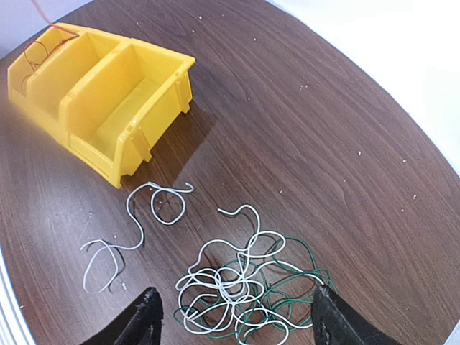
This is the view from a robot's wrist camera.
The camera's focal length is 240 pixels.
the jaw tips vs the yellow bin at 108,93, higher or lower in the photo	lower
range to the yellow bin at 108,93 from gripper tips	13.0 in
